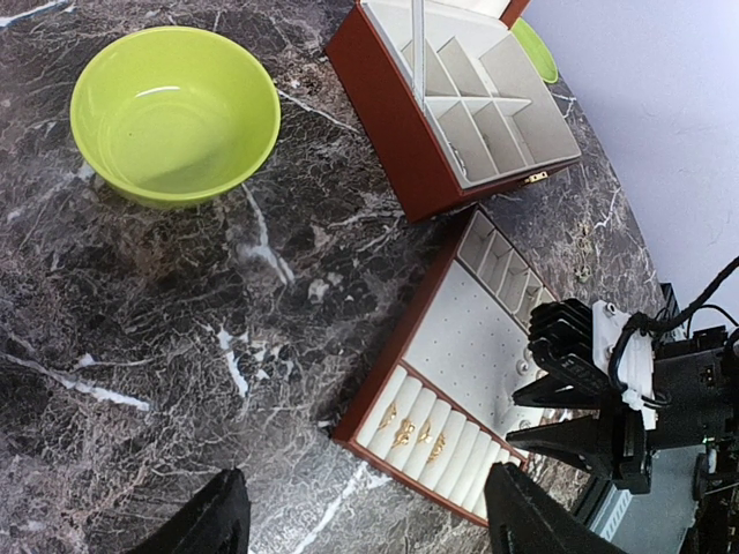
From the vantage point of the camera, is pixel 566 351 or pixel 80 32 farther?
pixel 80 32

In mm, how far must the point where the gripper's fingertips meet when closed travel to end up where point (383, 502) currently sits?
170

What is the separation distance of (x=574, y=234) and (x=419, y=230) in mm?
254

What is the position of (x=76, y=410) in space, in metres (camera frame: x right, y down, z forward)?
(-0.145, 0.068, 0.160)

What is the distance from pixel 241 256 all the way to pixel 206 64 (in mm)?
121

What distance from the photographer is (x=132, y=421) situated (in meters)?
0.17

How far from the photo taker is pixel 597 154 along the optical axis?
0.56m

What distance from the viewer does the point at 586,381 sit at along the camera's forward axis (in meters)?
0.17

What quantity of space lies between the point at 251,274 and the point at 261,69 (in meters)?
0.12

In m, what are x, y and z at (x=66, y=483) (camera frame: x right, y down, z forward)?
(-0.151, 0.106, 0.146)

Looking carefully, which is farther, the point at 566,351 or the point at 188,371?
the point at 188,371

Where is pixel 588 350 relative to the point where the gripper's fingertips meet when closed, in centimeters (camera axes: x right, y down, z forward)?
(10.2, -2.1, 6.6)

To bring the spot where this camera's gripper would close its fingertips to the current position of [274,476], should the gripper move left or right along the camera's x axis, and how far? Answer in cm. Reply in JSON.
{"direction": "left", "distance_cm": 5.1}

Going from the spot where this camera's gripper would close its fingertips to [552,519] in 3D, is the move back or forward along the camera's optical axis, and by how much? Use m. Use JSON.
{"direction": "back", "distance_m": 0.031}

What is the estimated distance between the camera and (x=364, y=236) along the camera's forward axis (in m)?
0.28

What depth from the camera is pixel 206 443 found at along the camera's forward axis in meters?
0.19

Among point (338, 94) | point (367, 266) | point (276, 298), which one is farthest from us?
point (338, 94)

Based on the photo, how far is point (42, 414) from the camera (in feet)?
0.49

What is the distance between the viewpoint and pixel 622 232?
531mm

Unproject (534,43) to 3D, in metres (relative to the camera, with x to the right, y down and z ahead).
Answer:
(0.282, -0.380, 0.521)

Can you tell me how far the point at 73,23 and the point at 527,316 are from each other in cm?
43.3

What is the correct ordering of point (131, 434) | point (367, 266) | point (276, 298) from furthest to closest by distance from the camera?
point (367, 266) > point (276, 298) > point (131, 434)

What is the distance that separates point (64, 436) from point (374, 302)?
0.682 ft

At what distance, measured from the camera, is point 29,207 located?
0.17 metres

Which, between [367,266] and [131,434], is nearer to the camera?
[131,434]

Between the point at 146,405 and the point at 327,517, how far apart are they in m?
0.13

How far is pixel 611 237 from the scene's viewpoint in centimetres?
49.8
